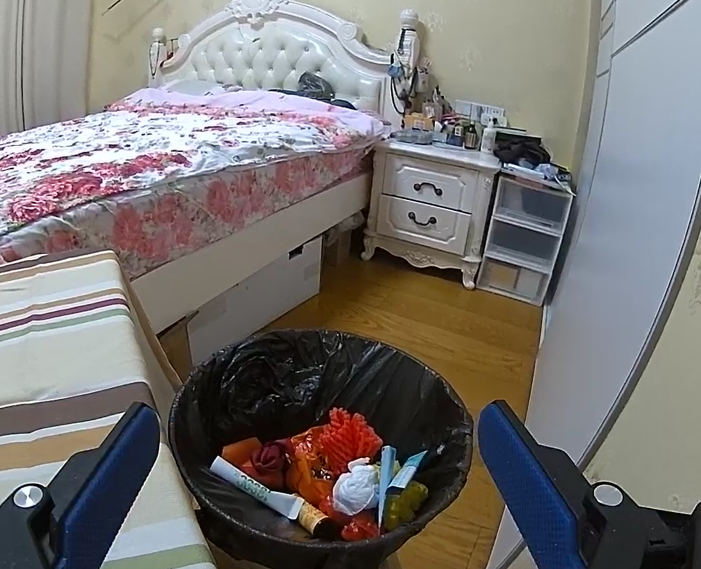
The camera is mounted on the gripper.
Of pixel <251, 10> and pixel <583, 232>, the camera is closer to pixel <583, 232>.
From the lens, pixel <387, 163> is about 1.77 meters away.
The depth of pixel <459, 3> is 1.74 meters.
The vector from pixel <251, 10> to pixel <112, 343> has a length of 2.46 meters.
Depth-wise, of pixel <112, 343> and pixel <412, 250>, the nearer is pixel <112, 343>.
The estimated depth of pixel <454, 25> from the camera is 1.80 meters.
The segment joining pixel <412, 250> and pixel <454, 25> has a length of 1.16 meters.
